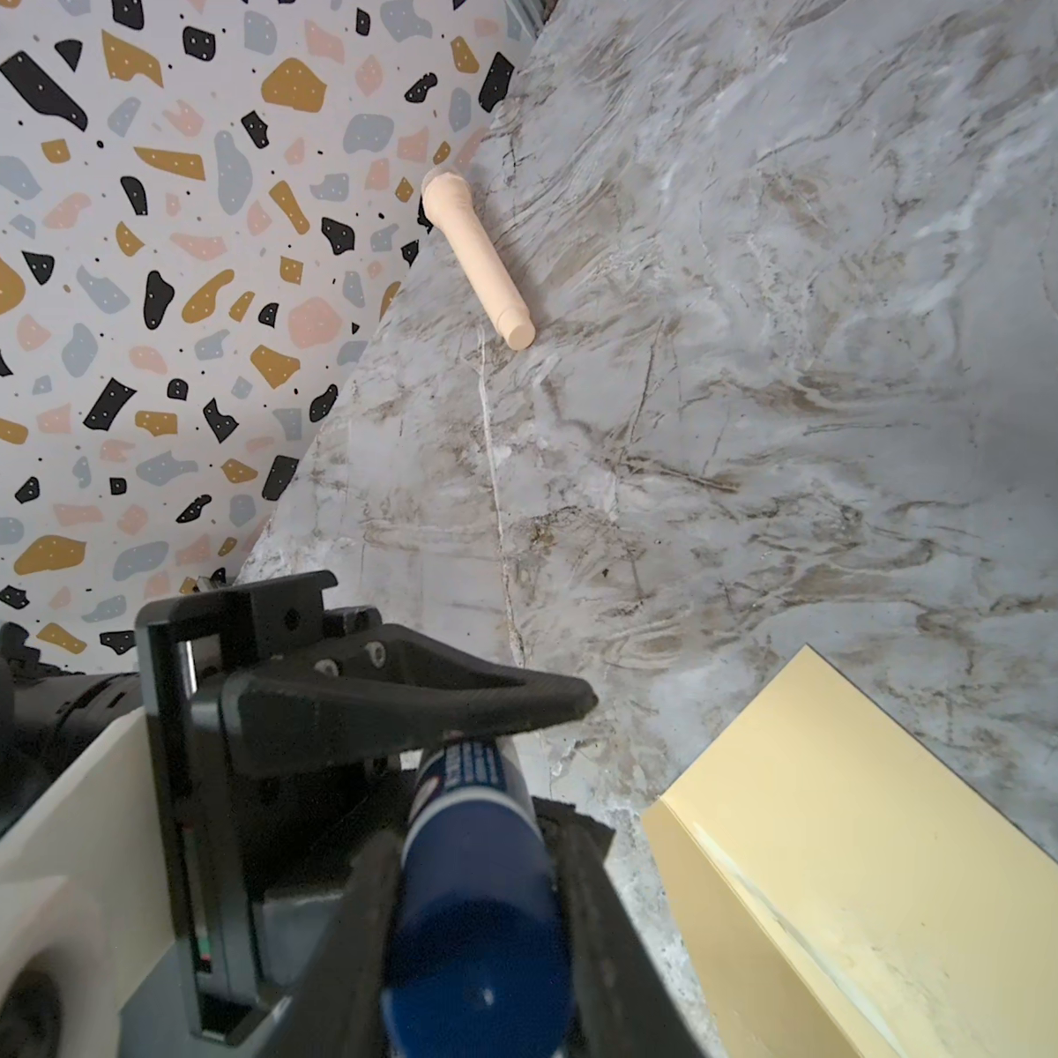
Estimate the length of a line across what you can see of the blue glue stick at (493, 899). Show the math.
True size ≈ 2.1 cm
Opposite edges: (398, 899), (559, 899)
Size in the image = 559 - 398 = 161 px
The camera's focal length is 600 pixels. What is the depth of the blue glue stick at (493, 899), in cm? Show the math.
Distance = focal length * true size / size in the image = 600 * 2.1 / 161 = 7.8 cm
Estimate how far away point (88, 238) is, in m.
0.53
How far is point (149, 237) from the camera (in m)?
0.56
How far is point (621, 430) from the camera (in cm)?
41.8
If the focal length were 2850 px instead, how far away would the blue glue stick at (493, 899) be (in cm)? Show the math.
Distance = focal length * true size / size in the image = 2850 * 2.1 / 161 = 37.2 cm
